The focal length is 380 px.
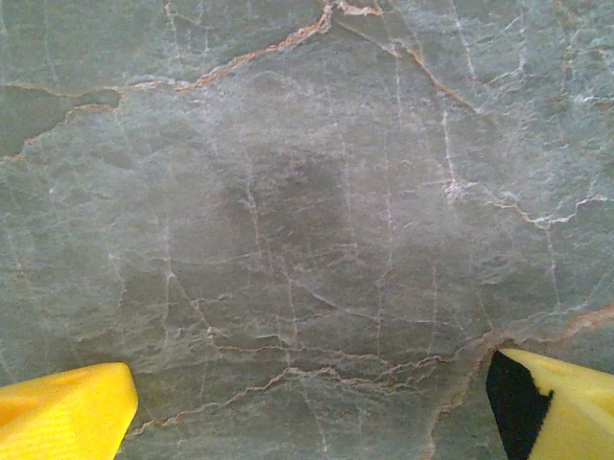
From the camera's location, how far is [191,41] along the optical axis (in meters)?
0.088

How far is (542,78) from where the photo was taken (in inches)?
3.69

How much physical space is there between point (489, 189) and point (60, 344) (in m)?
0.114

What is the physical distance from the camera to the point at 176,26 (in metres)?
0.087

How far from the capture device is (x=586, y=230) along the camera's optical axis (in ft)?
0.322

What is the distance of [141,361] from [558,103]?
0.124m

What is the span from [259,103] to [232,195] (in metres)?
0.023

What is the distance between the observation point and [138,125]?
89 mm

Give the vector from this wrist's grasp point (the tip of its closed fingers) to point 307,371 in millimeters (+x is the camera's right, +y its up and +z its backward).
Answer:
(0, -2, -3)

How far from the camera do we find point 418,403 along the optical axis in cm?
10.0

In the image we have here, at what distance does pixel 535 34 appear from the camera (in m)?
0.093

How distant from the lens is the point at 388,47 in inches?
3.57

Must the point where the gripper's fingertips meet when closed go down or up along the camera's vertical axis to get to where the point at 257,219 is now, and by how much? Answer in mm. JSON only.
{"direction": "up", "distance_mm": 37}

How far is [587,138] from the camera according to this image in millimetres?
96

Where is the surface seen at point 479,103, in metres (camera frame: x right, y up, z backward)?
(0.044, 0.032, -0.093)

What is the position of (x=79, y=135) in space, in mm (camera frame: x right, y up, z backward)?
(-53, 23, -88)

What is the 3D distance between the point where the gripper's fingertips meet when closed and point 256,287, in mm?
24

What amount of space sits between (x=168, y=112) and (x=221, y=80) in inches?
0.57

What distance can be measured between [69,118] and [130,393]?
0.069 m

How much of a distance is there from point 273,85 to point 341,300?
55mm

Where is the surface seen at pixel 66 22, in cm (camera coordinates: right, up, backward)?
(-5.4, 4.8, -8.6)

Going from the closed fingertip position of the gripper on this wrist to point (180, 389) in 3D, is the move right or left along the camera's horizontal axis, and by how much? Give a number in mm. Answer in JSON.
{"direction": "left", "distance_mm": 32}
